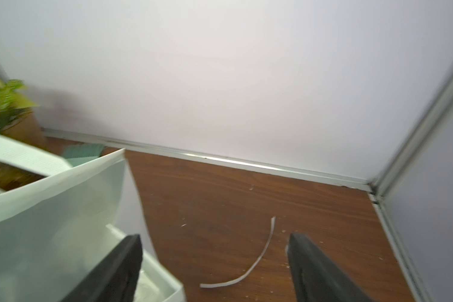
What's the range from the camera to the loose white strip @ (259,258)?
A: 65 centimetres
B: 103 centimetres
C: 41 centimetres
C
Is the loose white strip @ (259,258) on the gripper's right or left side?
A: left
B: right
B
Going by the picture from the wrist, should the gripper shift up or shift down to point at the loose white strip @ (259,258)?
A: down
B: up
A
